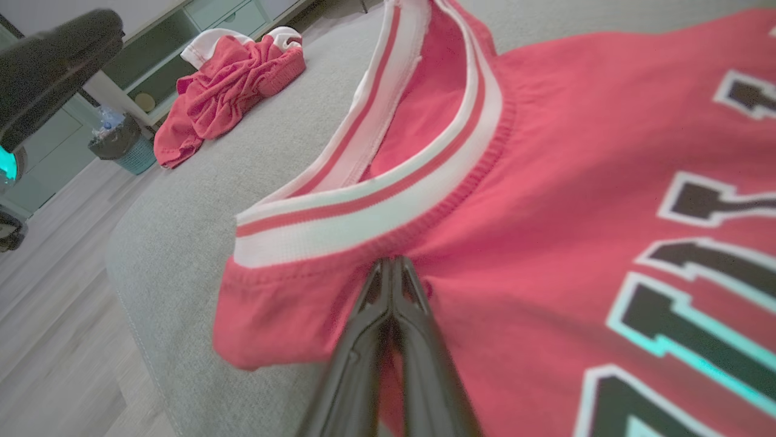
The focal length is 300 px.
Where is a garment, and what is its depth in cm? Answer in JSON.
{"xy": [246, 67], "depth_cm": 31.4}
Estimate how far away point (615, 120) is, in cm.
8.5
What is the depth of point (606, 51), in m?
0.105
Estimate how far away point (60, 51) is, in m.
0.110
